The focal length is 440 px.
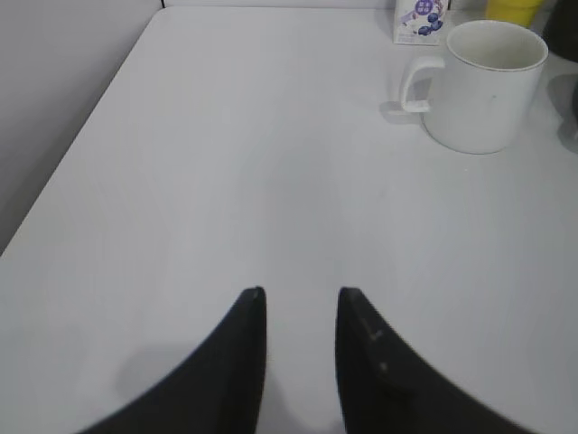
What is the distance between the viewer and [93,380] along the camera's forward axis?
0.912ft

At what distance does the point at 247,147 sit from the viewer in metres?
0.419

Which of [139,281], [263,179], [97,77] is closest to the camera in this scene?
[139,281]

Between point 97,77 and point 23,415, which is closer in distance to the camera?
point 23,415

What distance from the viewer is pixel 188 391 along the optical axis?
7.2cm

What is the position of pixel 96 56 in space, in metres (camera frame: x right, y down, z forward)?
(-0.218, -0.164, 0.506)

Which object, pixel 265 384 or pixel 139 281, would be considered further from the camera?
pixel 139 281

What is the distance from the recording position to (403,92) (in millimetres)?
422

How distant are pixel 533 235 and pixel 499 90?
121mm

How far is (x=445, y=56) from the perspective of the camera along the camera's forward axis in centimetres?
38.2

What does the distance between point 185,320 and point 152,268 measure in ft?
0.174

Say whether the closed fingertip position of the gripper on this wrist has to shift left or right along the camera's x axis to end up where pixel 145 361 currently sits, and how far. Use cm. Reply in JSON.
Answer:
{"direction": "left", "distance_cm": 9.4}

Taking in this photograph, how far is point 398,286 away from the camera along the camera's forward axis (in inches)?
12.41

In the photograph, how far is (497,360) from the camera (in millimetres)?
279

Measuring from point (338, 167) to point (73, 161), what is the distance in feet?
0.796

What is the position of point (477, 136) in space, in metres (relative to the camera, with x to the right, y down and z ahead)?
(0.168, -0.058, 0.400)

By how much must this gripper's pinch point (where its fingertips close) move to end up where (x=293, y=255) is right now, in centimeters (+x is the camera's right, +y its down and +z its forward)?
(0.1, 0.9, 21.5)

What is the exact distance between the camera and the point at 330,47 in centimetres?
54.2

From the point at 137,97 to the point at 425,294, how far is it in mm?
353

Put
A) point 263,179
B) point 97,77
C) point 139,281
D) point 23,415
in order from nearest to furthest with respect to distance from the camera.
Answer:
point 23,415 < point 139,281 < point 263,179 < point 97,77

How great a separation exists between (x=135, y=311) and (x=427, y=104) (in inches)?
12.45

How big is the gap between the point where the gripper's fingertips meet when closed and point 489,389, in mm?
204

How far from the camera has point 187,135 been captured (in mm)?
434

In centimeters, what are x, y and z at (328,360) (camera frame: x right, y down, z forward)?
(2.5, 10.0, 28.1)

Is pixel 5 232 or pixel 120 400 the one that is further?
pixel 5 232

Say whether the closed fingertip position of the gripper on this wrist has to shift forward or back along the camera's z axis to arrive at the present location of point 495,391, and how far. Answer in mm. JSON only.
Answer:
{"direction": "forward", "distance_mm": 146}

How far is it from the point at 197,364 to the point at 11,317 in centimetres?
29.0
